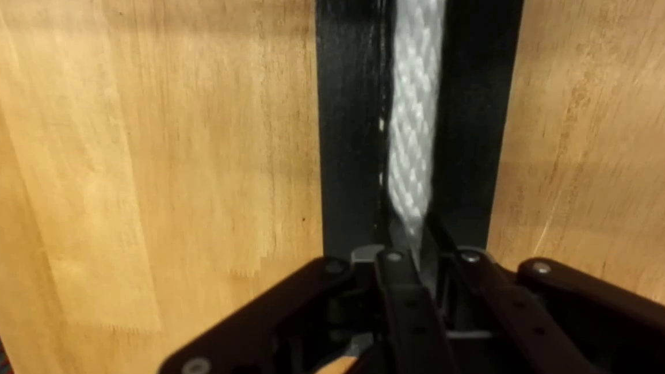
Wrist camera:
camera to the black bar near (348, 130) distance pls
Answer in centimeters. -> About 15.9 cm from the camera.
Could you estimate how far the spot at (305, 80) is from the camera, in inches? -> About 8.3 in from the camera.
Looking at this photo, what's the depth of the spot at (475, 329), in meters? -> I'd say 0.105 m.
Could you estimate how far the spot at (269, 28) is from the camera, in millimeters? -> Depth: 204 mm.
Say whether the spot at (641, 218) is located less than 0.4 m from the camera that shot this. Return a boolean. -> true
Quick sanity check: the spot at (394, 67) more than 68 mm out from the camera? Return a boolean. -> true
